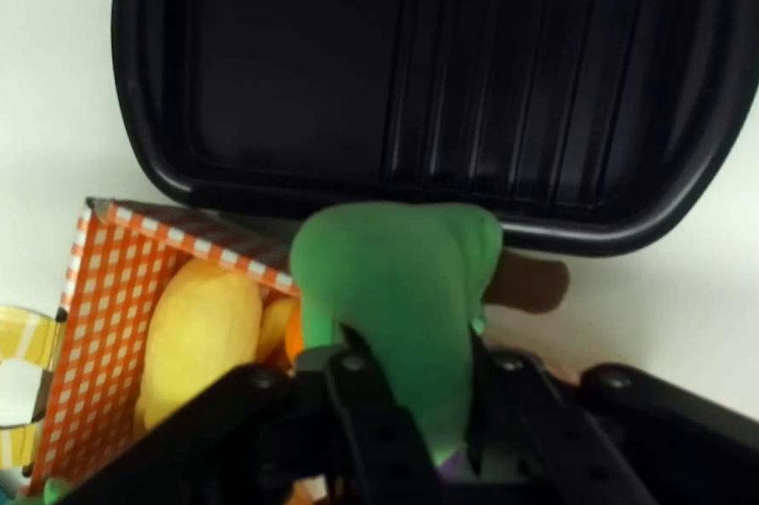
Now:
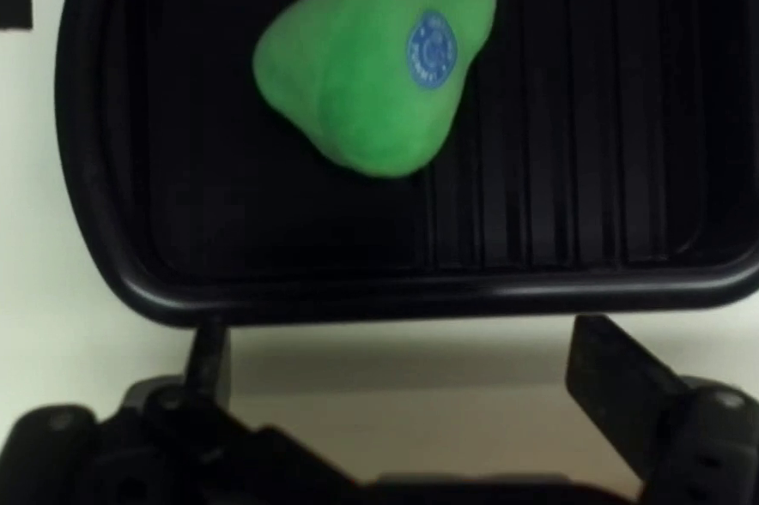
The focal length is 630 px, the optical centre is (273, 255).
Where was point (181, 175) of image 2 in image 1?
[207, 85]
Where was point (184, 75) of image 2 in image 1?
[214, 3]
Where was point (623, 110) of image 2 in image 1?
[583, 69]
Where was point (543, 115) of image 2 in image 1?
[508, 66]
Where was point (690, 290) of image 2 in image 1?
[580, 238]
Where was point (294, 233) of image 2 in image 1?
[287, 142]
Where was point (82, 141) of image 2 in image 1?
[128, 58]
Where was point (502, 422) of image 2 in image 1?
hidden
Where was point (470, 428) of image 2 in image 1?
hidden
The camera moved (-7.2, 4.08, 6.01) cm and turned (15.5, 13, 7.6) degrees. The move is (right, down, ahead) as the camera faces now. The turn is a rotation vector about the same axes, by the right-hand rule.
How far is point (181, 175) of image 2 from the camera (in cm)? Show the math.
Same point in image 1: (207, 85)
Lens distortion: small
Corrected for the turn = (207, 85) rotated by (-15.5, -13, -7.6) degrees = (49, 275)
Parallax in x = 49 − 181 = -132 px
Pixels from centre = 49 − 273 = -224 px
Depth = (focal length × move right − pixels from centre × move ahead) / parallax = (630 × (-7.2) − (-224) × 6.01) / (-132) = (-4536 − (-1346.24)) / (-132) = -3189.76 / (-132) = 24.2 cm
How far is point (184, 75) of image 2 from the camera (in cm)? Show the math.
Same point in image 1: (214, 3)
Lens distortion: small
Corrected for the turn = (214, 3) rotated by (-15.5, -13, -7.6) degrees = (51, 197)
Parallax in x = 51 − 184 = -133 px
Pixels from centre = 51 − 273 = -222 px
Depth = (focal length × move right − pixels from centre × move ahead) / parallax = (630 × (-7.2) − (-222) × 6.01) / (-133) = (-4536 − (-1334.22)) / (-133) = -3201.78 / (-133) = 24.1 cm
